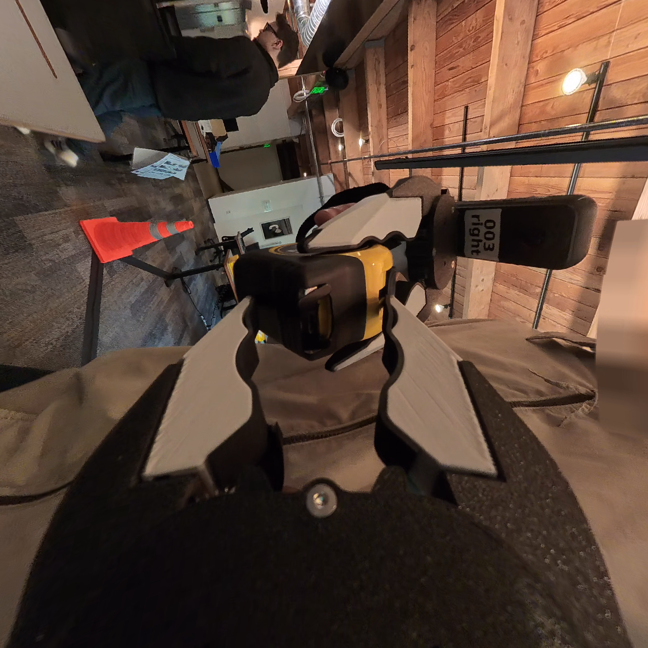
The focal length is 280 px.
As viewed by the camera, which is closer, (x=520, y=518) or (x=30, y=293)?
(x=520, y=518)

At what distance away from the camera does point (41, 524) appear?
197 mm

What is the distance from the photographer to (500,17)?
6.336 feet

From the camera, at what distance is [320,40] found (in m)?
3.471

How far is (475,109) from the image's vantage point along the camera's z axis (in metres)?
2.671

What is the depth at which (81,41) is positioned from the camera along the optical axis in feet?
3.705

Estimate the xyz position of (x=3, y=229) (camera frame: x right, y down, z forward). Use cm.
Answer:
(-152.8, -45.2, 131.7)

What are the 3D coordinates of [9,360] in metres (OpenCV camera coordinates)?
(-1.343, 0.156, 1.179)

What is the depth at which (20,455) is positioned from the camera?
0.698 feet

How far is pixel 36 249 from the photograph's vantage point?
1.475 m

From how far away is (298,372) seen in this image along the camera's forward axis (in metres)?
0.331

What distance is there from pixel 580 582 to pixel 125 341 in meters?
2.504

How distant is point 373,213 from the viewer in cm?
15.4

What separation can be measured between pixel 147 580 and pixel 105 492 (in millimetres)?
23

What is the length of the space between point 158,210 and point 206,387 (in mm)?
4210

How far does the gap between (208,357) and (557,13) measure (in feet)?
10.496

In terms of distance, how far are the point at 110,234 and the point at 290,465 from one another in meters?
2.408

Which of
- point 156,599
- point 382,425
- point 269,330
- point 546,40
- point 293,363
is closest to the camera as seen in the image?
point 156,599

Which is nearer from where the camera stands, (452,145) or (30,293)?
(30,293)

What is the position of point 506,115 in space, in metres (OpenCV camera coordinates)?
(1.500, -1.714, 2.244)

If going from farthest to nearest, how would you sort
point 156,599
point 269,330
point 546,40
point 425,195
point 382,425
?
point 546,40
point 425,195
point 269,330
point 382,425
point 156,599

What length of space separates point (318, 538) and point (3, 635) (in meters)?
0.253

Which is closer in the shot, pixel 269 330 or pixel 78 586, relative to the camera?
pixel 78 586
